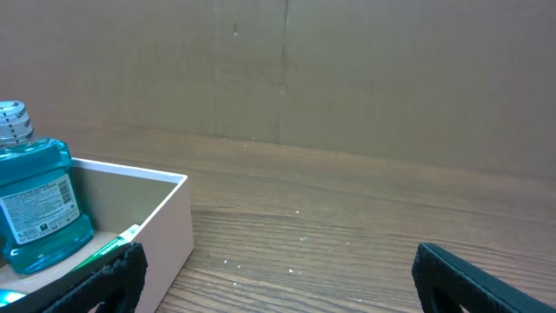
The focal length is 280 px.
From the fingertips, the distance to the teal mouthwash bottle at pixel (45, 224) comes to 30.4 centimetres.
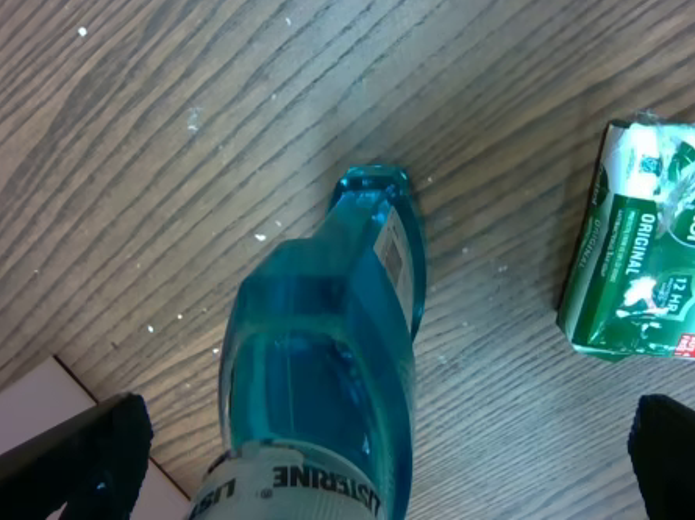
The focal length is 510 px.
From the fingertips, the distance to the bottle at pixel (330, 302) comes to 2.5 centimetres.
